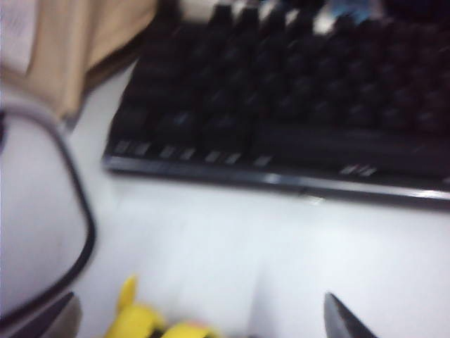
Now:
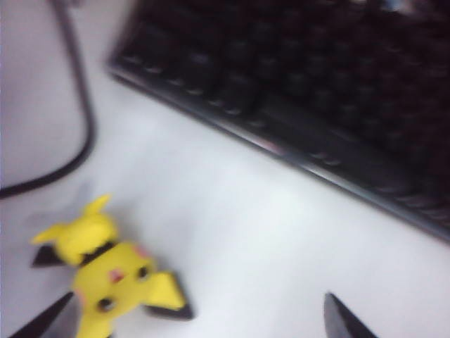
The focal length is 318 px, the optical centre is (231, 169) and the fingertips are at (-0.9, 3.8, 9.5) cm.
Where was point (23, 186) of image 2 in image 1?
[26, 308]
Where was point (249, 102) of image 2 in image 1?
[242, 140]
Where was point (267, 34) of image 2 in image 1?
[244, 77]
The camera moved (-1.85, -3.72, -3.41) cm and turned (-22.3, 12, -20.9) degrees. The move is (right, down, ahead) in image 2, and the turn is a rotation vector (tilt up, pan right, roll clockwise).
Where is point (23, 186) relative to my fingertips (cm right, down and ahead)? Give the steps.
In image 1: (26, 308)
Lens distortion: small
With the camera's turn undone = (26, 308) rotated by (22.3, -12, 20.9) degrees = (-90, 87)
Parallax in x = -90 - 23 = -113 px
Pixels from centre = -90 - 231 = -321 px
Depth = (focal length * move right - pixels from centre * move ahead) / parallax = (318 * (-1.85) - (-321) * (-3.41)) / (-113) = (-588.3 - 1094.61) / (-113) = -1682.91 / (-113) = 14.9 cm
Right of the camera = (x - centre x) * depth / focal length = (23 - 231) * 14.9 / 318 = -9.7 cm
Down from the camera = (y - centre y) * depth / focal length = (186 - 169) * 14.9 / 318 = 0.8 cm
Offset = (right, down, depth) - fingertips = (-9.7, 0.8, 14.9) - (-0.9, 3.8, 9.5) = (-8.8, -3.0, 5.4) cm
Would closing now pinch that exact spot? no
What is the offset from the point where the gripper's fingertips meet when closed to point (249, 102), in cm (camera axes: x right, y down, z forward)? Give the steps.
In image 1: (242, 140)
Lens distortion: small
With the camera's turn undone = (242, 140) rotated by (22.3, -12, 20.9) degrees = (209, -1)
Parallax in y = -1 - 102 = -103 px
Pixels from centre = -1 - 169 = -170 px
Depth = (focal length * move down - pixels from centre * move ahead) / parallax = (318 * (-3.72) - (-170) * (-3.41)) / (-103) = (-1182.96 - 579.7) / (-103) = -1762.66 / (-103) = 17.1 cm
Right of the camera = (x - centre x) * depth / focal length = (249 - 231) * 17.1 / 318 = 1.0 cm
Down from the camera = (y - centre y) * depth / focal length = (102 - 169) * 17.1 / 318 = -3.6 cm
Offset = (right, down, depth) - fingertips = (1.0, -3.6, 17.1) - (-0.9, 3.8, 9.5) = (1.9, -7.4, 7.6) cm
Would closing now pinch that exact spot? no
